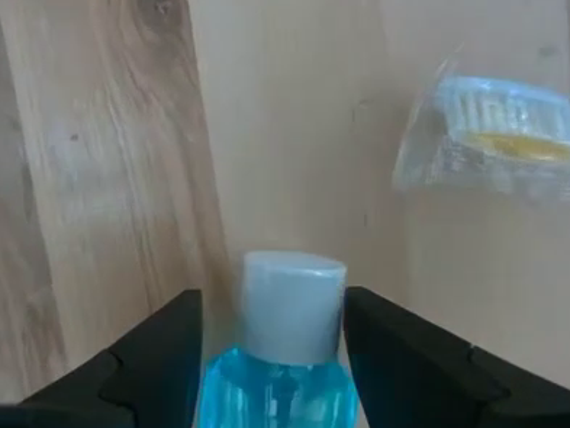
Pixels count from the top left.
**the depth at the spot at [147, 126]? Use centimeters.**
About 10.9 cm.

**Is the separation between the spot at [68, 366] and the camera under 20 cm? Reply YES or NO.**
YES.

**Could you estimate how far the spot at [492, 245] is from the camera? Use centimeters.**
About 12.1 cm.

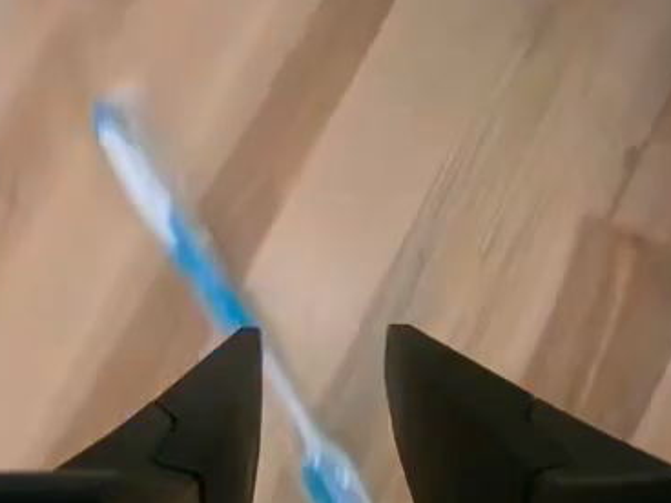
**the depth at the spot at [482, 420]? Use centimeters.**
About 7.1 cm.

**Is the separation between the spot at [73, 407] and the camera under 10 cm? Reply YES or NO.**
NO.

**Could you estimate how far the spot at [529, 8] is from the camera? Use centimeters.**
About 21.6 cm.

